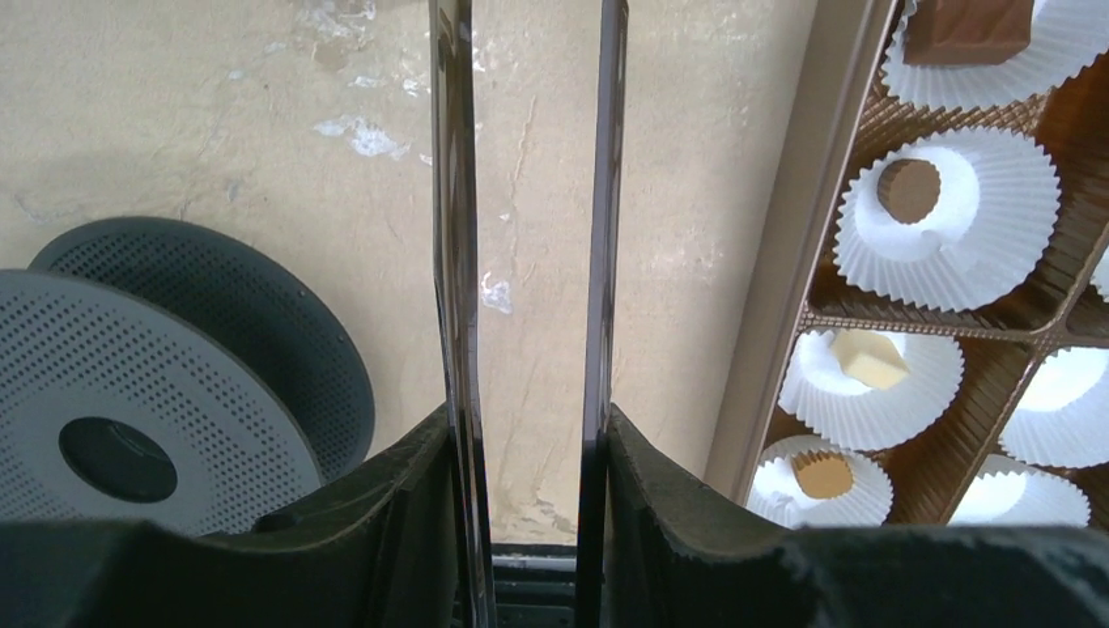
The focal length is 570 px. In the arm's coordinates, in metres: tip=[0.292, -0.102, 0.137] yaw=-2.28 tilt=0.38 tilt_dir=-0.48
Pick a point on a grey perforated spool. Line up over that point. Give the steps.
Grey perforated spool: at (119, 394)
Spot straight below the gripper: (569, 245)
Error right in the image ~ -0.189 m
Error up in the image ~ -0.052 m
Image right, in the arm's axes = (cos(yaw), sin(yaw)) = (cos(-2.28), sin(-2.28)) = (-0.651, -0.759)
Image up, in the arm's axes = (-sin(yaw), cos(yaw)) = (0.759, -0.651)
Move = error right * image right + error up * image up = -0.189 * (-0.651, -0.759) + (-0.052) * (0.759, -0.651) = (0.084, 0.177) m
New position = tip + move = (0.292, -0.102) + (0.084, 0.177) = (0.376, 0.075) m
Length of the move = sqrt(0.084**2 + 0.177**2) = 0.196 m
Lined up to begin with (within 0.02 m)? 0.196 >= 0.02, so no
